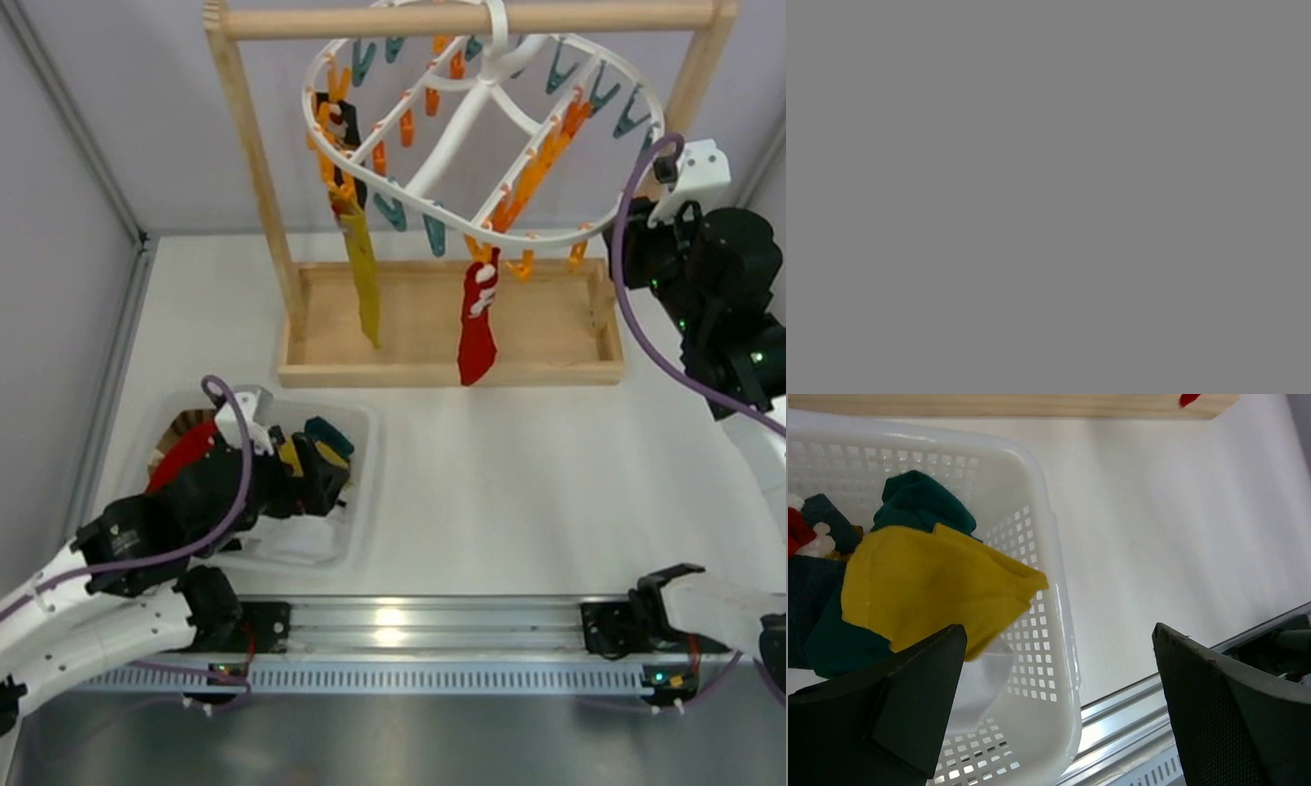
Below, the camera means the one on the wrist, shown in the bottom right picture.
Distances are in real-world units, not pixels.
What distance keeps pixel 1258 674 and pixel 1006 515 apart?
239 millimetres

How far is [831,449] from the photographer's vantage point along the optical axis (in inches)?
8.36

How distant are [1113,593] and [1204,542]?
0.620ft

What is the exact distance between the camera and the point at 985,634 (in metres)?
0.175

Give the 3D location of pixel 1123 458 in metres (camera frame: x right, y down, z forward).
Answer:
(0.096, -0.181, 0.434)

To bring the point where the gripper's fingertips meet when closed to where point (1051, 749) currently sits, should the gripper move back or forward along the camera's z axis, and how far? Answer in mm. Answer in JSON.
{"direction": "forward", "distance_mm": 86}

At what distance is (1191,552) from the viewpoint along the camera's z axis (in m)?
0.463

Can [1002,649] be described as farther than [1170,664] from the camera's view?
Yes

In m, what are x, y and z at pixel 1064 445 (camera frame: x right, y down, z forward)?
(0.014, -0.182, 0.397)

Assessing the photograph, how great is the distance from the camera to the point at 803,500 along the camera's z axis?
0.767ft

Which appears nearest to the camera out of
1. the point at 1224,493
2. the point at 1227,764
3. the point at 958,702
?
the point at 1227,764

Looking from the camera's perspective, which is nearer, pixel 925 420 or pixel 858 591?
pixel 858 591

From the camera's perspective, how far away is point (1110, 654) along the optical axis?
15.14 inches

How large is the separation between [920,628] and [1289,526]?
66.3 centimetres

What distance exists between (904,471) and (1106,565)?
24.7 cm

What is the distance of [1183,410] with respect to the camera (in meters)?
0.466

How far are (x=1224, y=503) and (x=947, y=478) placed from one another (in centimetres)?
44.1

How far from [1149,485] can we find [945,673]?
409 mm

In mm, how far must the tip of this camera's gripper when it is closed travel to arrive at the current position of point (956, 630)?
44

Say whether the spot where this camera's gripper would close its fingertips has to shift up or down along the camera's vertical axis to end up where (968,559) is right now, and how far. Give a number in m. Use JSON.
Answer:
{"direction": "up", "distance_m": 0.035}

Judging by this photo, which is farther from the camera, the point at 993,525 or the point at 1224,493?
the point at 1224,493

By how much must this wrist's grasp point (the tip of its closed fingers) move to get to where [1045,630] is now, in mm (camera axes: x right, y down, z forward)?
(-8, 13, 111)

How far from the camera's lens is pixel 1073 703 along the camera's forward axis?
242 mm

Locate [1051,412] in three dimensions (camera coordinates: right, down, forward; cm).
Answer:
(-0.3, -21.5, 38.3)

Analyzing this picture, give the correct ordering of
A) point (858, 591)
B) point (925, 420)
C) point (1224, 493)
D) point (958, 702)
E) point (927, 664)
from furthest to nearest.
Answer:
point (1224, 493)
point (925, 420)
point (958, 702)
point (858, 591)
point (927, 664)

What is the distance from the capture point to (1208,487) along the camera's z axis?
1.633 ft

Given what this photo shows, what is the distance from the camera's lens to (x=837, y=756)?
67 mm
